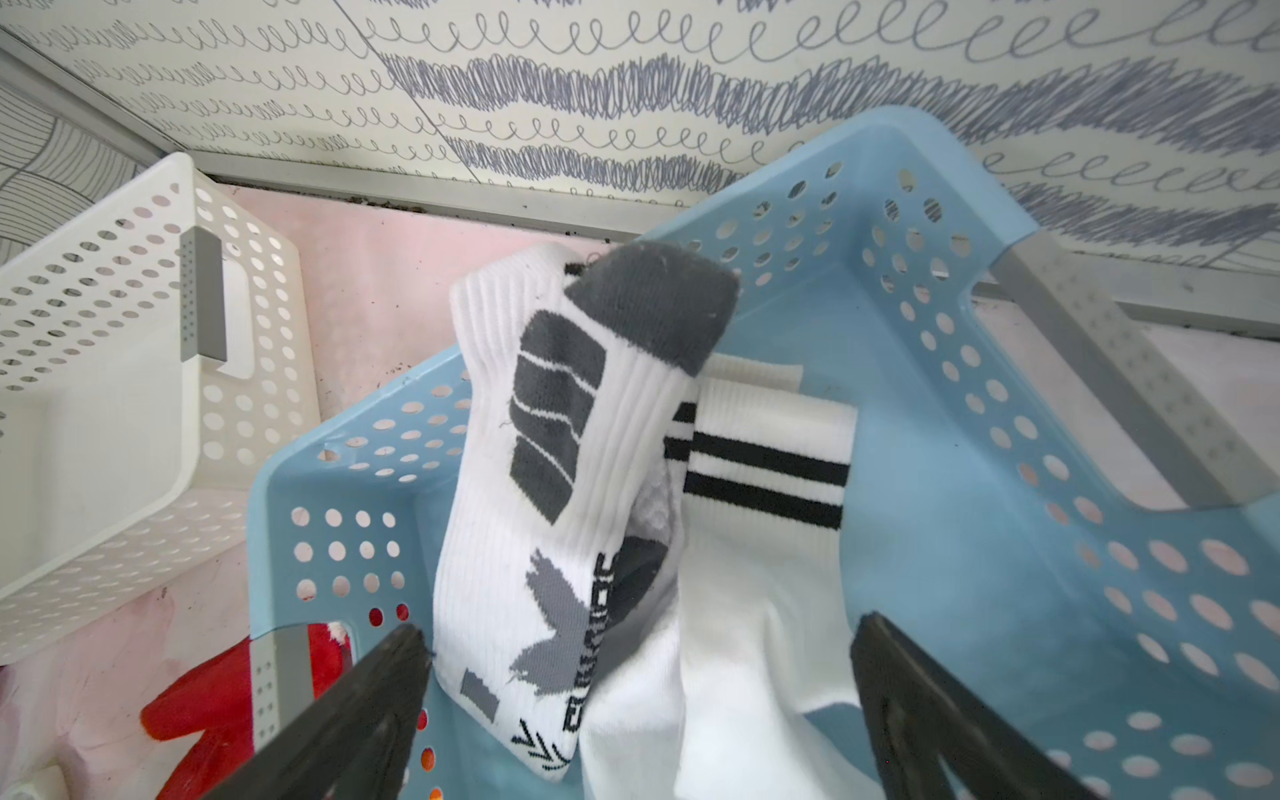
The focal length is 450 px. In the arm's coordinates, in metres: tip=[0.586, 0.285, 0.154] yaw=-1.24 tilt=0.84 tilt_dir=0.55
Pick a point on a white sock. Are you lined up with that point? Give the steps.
White sock: pixel (584, 357)
Going straight down, the gripper lands at: (670, 624)
Error right in the picture ≈ -0.018 m
Error up in the picture ≈ 0.068 m
Picture right, in the arm's axes = (cos(yaw), sin(yaw)) = (cos(-1.24), sin(-1.24)) = (0.325, -0.946)
Picture up, in the arm's axes = (-sin(yaw), cos(yaw)) = (0.946, 0.325)
Move = error right · picture right + error up · picture up = -0.018 · (0.325, -0.946) + 0.068 · (0.946, 0.325) = (0.058, 0.039) m
Target = tip + move = (0.586, 0.285) + (0.058, 0.039) = (0.644, 0.324) m
Distance to move = √(0.058² + 0.039²) = 0.070 m
Lined up (within 0.02 m)? 0.070 ≥ 0.02, so no
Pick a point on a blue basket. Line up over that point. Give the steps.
Blue basket: pixel (1095, 609)
Going straight down, the gripper lands at: (670, 624)
Error right in the picture ≈ 0.147 m
Error up in the picture ≈ 0.002 m
Picture right, in the arm's axes = (cos(yaw), sin(yaw)) = (cos(-1.24), sin(-1.24)) = (0.325, -0.946)
Picture up, in the arm's axes = (-sin(yaw), cos(yaw)) = (0.946, 0.325)
Move = error right · picture right + error up · picture up = 0.147 · (0.325, -0.946) + 0.002 · (0.946, 0.325) = (0.050, -0.138) m
Target = tip + move = (0.586, 0.285) + (0.050, -0.138) = (0.636, 0.147) m
Distance to move = √(0.050² + (-0.138)²) = 0.147 m
Lined up to begin with (within 0.02 m)? 0.147 ≥ 0.02, so no
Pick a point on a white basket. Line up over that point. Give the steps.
White basket: pixel (140, 437)
Going straight down, the gripper lands at: (670, 624)
Error right in the picture ≈ -0.405 m
Error up in the picture ≈ 0.097 m
Picture right, in the arm's axes = (cos(yaw), sin(yaw)) = (cos(-1.24), sin(-1.24)) = (0.325, -0.946)
Picture up, in the arm's axes = (-sin(yaw), cos(yaw)) = (0.946, 0.325)
Move = error right · picture right + error up · picture up = -0.405 · (0.325, -0.946) + 0.097 · (0.946, 0.325) = (-0.040, 0.415) m
Target = tip + move = (0.586, 0.285) + (-0.040, 0.415) = (0.546, 0.700) m
Distance to move = √((-0.040)² + 0.415²) = 0.417 m
Lined up to begin with (within 0.02 m)? 0.417 ≥ 0.02, so no
